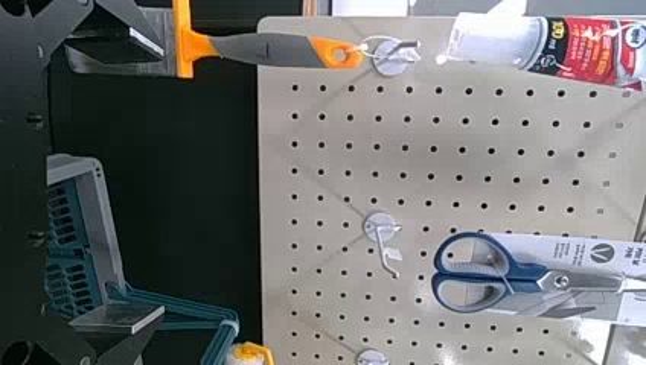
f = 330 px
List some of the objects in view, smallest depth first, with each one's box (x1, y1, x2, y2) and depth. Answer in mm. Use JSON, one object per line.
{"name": "blue handled scissors", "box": [431, 233, 646, 313], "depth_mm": 266}
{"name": "teal gray plastic basket", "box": [44, 179, 239, 365], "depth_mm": 306}
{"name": "orange white plastic object", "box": [241, 342, 274, 365], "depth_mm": 335}
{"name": "beige pegboard", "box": [259, 18, 646, 365], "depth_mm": 350}

